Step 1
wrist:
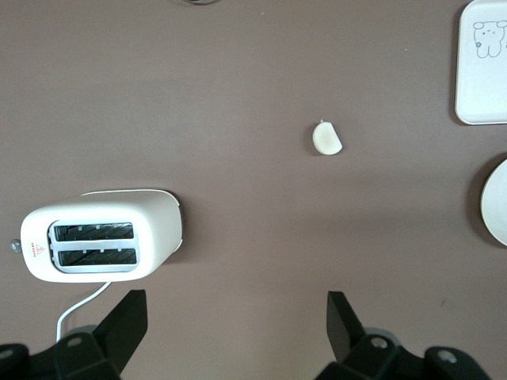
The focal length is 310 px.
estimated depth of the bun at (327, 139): 22.5 inches
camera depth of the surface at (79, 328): 26.5 inches
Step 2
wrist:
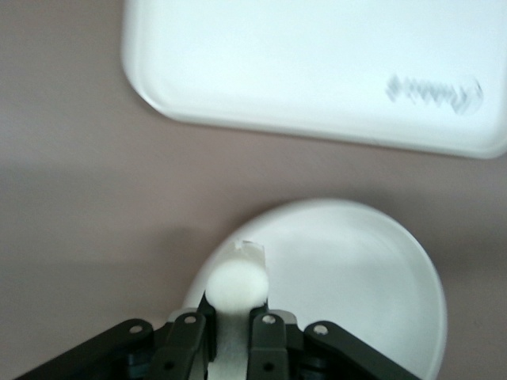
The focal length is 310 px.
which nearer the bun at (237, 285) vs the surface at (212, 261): the bun at (237, 285)
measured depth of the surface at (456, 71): 9.0 inches
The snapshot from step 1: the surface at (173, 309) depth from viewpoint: 25.9 inches
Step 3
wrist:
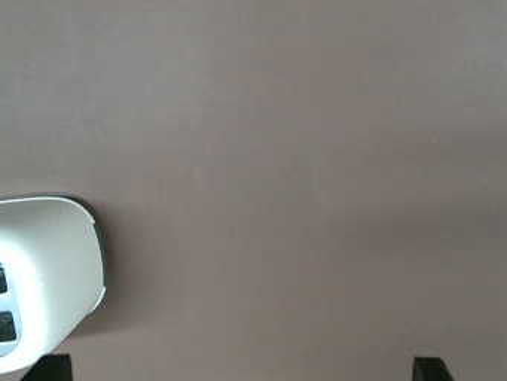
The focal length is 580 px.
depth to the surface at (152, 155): 24.4 inches
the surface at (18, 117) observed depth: 24.4 inches
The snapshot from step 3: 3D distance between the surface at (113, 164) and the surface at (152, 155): 1.7 inches
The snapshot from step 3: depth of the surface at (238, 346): 25.5 inches
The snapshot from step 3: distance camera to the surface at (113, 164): 24.5 inches
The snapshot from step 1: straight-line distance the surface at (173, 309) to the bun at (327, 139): 18.7 inches
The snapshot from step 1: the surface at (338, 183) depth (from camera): 23.9 inches
